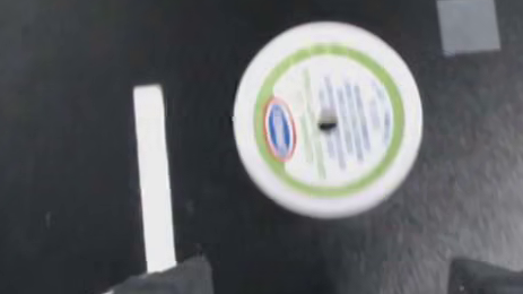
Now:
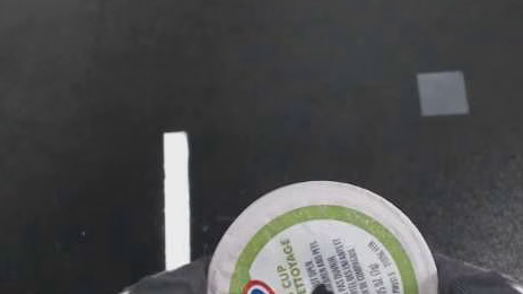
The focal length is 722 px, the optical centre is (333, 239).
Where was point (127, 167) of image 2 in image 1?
[93, 134]
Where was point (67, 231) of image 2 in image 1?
[29, 214]
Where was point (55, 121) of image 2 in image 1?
[4, 79]
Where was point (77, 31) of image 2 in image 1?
out of view
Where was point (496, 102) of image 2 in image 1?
out of view
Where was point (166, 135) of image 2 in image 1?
[137, 90]
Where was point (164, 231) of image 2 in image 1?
[142, 210]
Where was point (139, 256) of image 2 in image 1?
[115, 241]
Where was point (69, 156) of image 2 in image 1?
[24, 122]
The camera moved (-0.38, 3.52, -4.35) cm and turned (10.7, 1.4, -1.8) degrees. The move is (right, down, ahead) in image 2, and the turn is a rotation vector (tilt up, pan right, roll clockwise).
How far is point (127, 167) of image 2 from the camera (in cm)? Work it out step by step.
In image 1: (93, 134)
Lens distortion: small
Corrected for the turn = (93, 134) rotated by (-10.7, -1.4, 1.8) degrees = (77, 262)
Disparity in y = 262 - 167 = 95 px
Pixels from centre = 262 - 239 = 23 px
Depth = (focal length * move down - pixels from centre * move ahead) / disparity = (722 * 3.52 - 23 * (-4.35)) / 95 = (2541.44 - (-100.05)) / 95 = 2641.49 / 95 = 27.8 cm
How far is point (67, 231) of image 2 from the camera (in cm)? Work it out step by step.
In image 1: (29, 214)
Lens distortion: small
Corrected for the turn = (29, 214) rotated by (-10.7, -1.4, 1.8) degrees = (4, 340)
Disparity in y = 340 - 231 = 109 px
Pixels from centre = 340 - 239 = 101 px
Depth = (focal length * move down - pixels from centre * move ahead) / disparity = (722 * 3.52 - 101 * (-4.35)) / 109 = (2541.44 - (-439.35)) / 109 = 2980.79 / 109 = 27.3 cm
